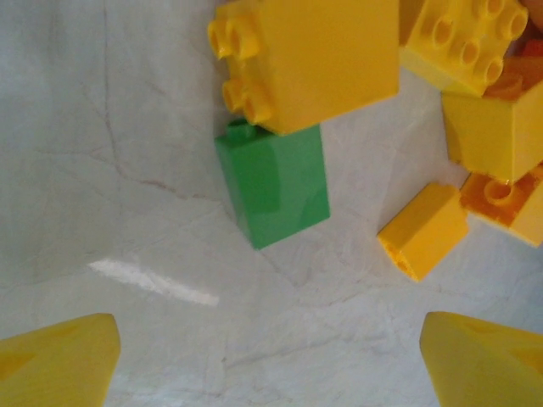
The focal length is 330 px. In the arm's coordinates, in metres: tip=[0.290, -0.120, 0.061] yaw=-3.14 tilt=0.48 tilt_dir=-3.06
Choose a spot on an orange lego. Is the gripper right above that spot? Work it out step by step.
Orange lego: at (512, 207)
Going straight down, the gripper lands at: (216, 255)
Gap right in the image ≈ 0.136 m
Gap up in the image ≈ 0.004 m
Image right, in the arm's axes = (cos(yaw), sin(yaw)) = (cos(-3.14), sin(-3.14)) = (-1.000, -0.002)
Image up, in the arm's axes = (-sin(yaw), cos(yaw)) = (0.002, -1.000)
Move = gap right · image right + gap up · image up = 0.136 · (-1.000, -0.002) + 0.004 · (0.002, -1.000) = (-0.136, -0.004) m
Goal = tip + move = (0.290, -0.120) + (-0.136, -0.004) = (0.154, -0.124) m
Length of the move = √((-0.136)² + (-0.004)²) = 0.136 m
Lined up (within 0.02 m)? 0.136 ≥ 0.02, so no
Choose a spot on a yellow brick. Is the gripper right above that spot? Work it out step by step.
Yellow brick: at (430, 225)
Going straight down, the gripper lands at: (216, 255)
Gap right in the image ≈ 0.096 m
Gap up in the image ≈ -0.001 m
Image right, in the arm's axes = (cos(yaw), sin(yaw)) = (cos(-3.14), sin(-3.14)) = (-1.000, -0.002)
Image up, in the arm's axes = (-sin(yaw), cos(yaw)) = (0.002, -1.000)
Move = gap right · image right + gap up · image up = 0.096 · (-1.000, -0.002) + (-0.001) · (0.002, -1.000) = (-0.096, 0.001) m
Goal = tip + move = (0.290, -0.120) + (-0.096, 0.001) = (0.194, -0.119) m
Length of the move = √((-0.096)² + 0.001²) = 0.096 m
Lined up (within 0.02 m)? 0.096 ≥ 0.02, so no
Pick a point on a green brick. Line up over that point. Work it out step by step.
Green brick: at (274, 173)
Going straight down, the gripper lands at: (216, 255)
Gap right in the image ≈ 0.015 m
Gap up in the image ≈ 0.036 m
Image right, in the arm's axes = (cos(yaw), sin(yaw)) = (cos(-3.14), sin(-3.14)) = (-1.000, -0.002)
Image up, in the arm's axes = (-sin(yaw), cos(yaw)) = (0.002, -1.000)
Move = gap right · image right + gap up · image up = 0.015 · (-1.000, -0.002) + 0.036 · (0.002, -1.000) = (-0.015, -0.036) m
Goal = tip + move = (0.290, -0.120) + (-0.015, -0.036) = (0.275, -0.156) m
Length of the move = √((-0.015)² + (-0.036)²) = 0.039 m
Lined up before moving (within 0.02 m)? 0.039 ≥ 0.02, so no
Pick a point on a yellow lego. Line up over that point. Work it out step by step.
Yellow lego: at (310, 61)
Going straight down, the gripper lands at: (216, 255)
Gap right in the image ≈ 0.016 m
Gap up in the image ≈ 0.069 m
Image right, in the arm's axes = (cos(yaw), sin(yaw)) = (cos(-3.14), sin(-3.14)) = (-1.000, -0.002)
Image up, in the arm's axes = (-sin(yaw), cos(yaw)) = (0.002, -1.000)
Move = gap right · image right + gap up · image up = 0.016 · (-1.000, -0.002) + 0.069 · (0.002, -1.000) = (-0.016, -0.069) m
Goal = tip + move = (0.290, -0.120) + (-0.016, -0.069) = (0.274, -0.189) m
Length of the move = √((-0.016)² + (-0.069)²) = 0.071 m
Lined up before moving (within 0.02 m)? 0.071 ≥ 0.02, so no
